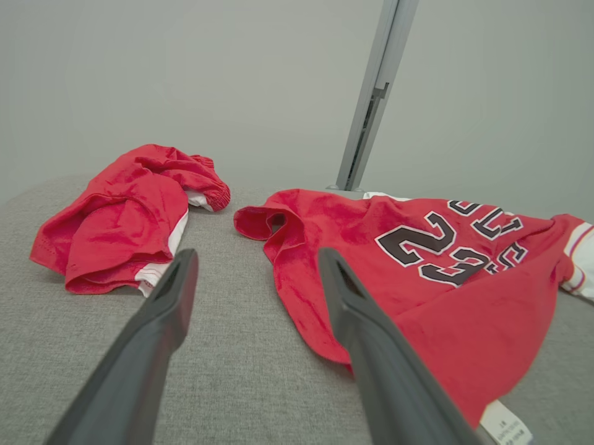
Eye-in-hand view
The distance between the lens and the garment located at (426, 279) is 0.286m.
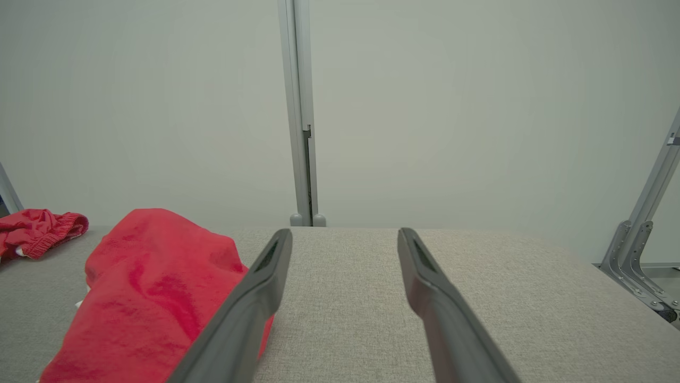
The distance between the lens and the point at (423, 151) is 0.713m.
